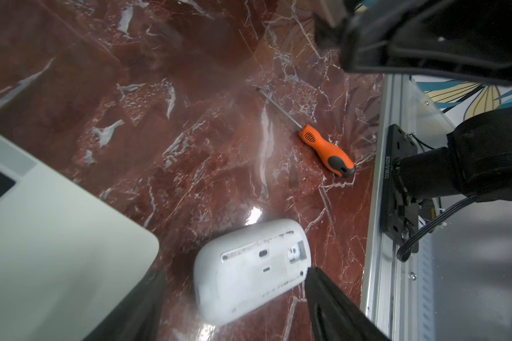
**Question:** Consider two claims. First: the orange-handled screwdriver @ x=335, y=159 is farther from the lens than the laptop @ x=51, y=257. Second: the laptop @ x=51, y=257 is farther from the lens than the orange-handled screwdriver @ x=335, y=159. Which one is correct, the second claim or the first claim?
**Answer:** The first claim

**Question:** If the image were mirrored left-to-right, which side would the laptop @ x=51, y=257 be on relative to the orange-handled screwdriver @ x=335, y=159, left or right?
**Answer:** Right

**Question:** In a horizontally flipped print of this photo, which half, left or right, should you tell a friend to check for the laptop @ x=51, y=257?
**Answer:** Right

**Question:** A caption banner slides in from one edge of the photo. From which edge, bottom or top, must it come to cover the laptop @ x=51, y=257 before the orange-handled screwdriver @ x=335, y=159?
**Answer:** Bottom

